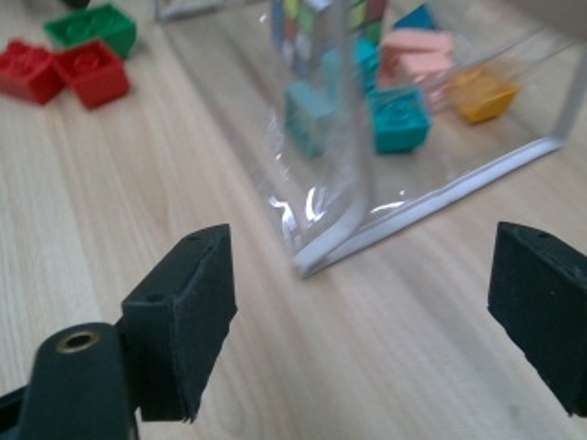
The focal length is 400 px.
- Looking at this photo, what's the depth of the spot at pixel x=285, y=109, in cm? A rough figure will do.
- The depth is 26 centimetres.
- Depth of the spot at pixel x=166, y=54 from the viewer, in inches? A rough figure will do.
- About 12 inches from the camera.
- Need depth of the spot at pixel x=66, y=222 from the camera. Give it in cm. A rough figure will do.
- The spot at pixel x=66, y=222 sits about 21 centimetres away.
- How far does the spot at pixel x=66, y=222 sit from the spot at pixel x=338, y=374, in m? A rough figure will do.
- Roughly 0.15 metres in a straight line.
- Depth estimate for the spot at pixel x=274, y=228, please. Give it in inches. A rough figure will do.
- I'd estimate 8 inches.
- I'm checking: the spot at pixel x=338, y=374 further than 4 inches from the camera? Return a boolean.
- True
